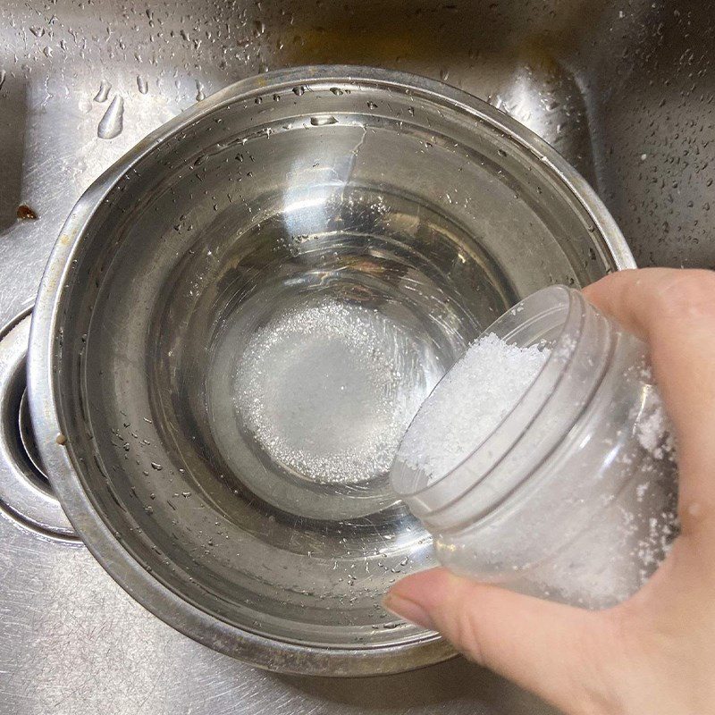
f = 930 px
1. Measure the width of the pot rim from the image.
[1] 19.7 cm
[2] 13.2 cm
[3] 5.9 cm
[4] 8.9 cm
[1]
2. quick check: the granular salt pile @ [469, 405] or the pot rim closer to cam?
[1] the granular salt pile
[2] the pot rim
[1]
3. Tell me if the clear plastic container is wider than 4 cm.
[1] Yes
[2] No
[1]
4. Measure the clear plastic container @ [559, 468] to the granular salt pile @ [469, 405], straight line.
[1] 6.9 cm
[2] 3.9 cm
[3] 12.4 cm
[2]
